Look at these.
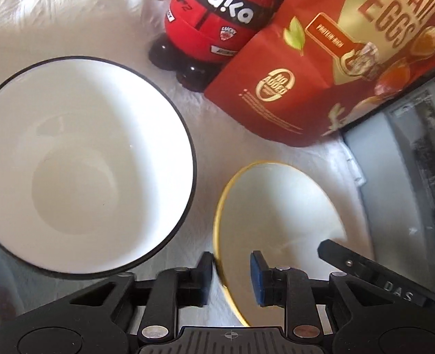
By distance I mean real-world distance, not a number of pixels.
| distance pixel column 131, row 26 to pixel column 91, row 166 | 180 mm |
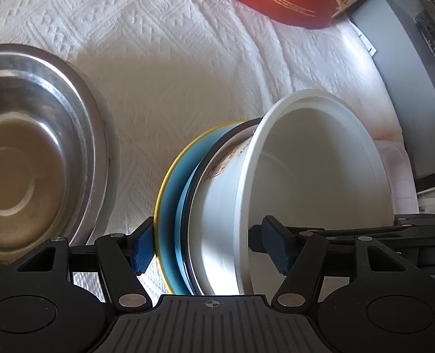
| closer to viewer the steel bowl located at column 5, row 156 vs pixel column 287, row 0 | The steel bowl located at column 5, row 156 |
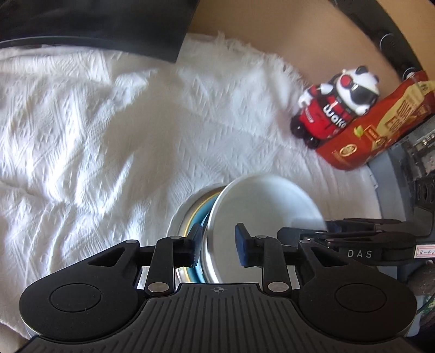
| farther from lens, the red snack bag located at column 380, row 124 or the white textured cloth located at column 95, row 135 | The red snack bag |
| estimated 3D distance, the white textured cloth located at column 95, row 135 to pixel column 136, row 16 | 184 mm |
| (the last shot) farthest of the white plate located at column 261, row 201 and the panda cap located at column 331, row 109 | The panda cap |
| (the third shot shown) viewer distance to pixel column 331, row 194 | 434 mm |
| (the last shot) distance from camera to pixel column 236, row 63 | 358 mm |
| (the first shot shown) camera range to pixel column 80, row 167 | 186 mm |
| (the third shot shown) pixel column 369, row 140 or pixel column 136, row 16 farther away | Pixel column 369, row 140 |
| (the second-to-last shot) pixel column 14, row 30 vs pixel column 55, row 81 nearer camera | Pixel column 55, row 81 |
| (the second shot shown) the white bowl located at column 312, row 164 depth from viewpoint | 181 mm |
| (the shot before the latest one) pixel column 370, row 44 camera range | 368 mm |
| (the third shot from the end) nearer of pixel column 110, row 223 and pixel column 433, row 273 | Pixel column 110, row 223 |
